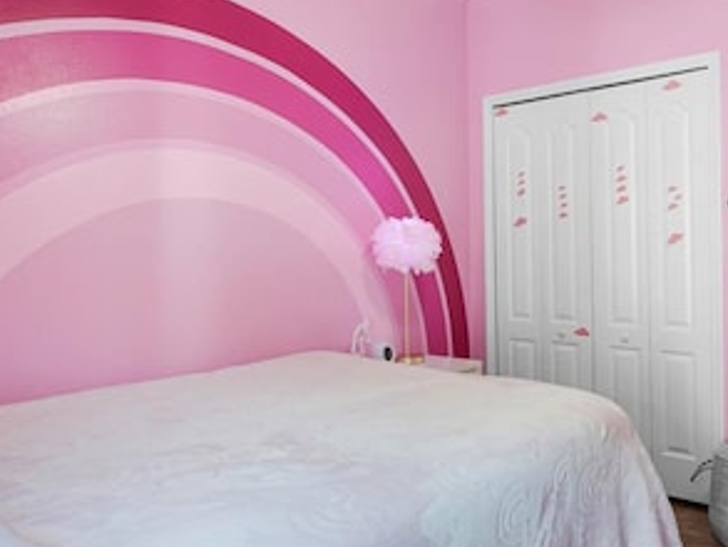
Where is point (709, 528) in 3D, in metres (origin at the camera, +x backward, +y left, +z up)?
(-2.39, -1.53, -1.12)

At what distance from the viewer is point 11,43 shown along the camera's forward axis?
6.48ft

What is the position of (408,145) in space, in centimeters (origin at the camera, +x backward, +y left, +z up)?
(-315, -28, 69)

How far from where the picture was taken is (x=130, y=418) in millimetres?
1638

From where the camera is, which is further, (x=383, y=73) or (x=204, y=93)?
(x=383, y=73)

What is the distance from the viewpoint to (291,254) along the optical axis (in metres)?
2.65

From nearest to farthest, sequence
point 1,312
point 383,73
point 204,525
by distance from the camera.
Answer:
point 204,525 < point 1,312 < point 383,73

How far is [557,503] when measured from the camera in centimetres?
124

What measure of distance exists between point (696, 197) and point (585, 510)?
186 centimetres

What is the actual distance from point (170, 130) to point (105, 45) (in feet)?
1.07

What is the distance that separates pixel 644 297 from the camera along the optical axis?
2.75 m

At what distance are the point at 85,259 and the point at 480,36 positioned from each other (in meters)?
2.46

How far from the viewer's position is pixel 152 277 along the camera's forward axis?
2.27 metres

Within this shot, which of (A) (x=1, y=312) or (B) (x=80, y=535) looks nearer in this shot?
(B) (x=80, y=535)

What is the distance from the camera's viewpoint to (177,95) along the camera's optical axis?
90.5 inches

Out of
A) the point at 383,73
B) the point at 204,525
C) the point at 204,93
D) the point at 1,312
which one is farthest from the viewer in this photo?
the point at 383,73

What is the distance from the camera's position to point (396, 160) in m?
3.08

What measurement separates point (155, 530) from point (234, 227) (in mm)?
1631

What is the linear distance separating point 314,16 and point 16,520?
2298 millimetres

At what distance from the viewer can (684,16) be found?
254 cm

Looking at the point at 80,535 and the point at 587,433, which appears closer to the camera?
the point at 80,535

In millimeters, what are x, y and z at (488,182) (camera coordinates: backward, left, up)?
(-3414, -770, 544)

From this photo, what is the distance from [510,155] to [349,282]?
1.25 meters
